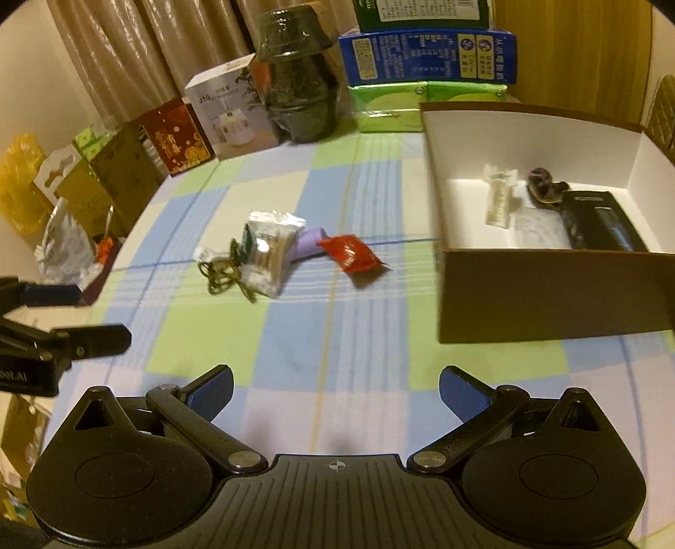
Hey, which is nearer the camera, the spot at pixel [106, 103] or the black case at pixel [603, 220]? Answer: The black case at pixel [603, 220]
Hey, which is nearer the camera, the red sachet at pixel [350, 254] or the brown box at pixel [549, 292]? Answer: The brown box
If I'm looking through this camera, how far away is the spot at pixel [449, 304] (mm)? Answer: 208mm
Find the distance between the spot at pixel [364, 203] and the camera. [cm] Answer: 38.6cm
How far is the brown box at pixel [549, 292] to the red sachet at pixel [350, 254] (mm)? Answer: 184mm
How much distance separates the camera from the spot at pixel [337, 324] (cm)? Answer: 29.2cm
